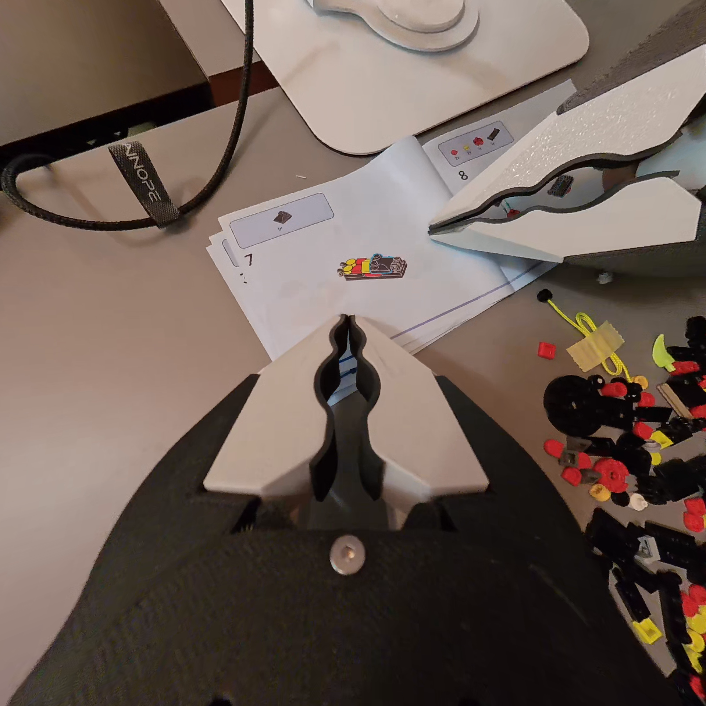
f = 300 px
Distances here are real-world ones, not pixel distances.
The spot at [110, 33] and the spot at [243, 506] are 0.268m apart.
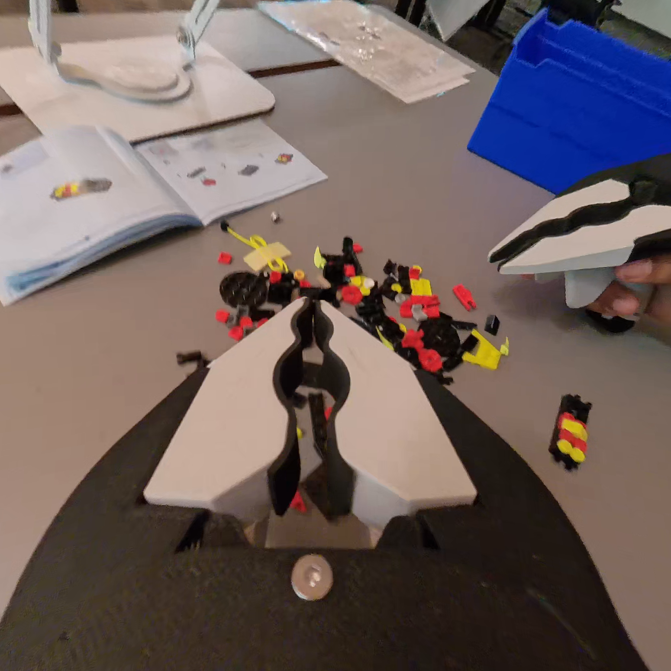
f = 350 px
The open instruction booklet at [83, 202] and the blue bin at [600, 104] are 0.448m apart.
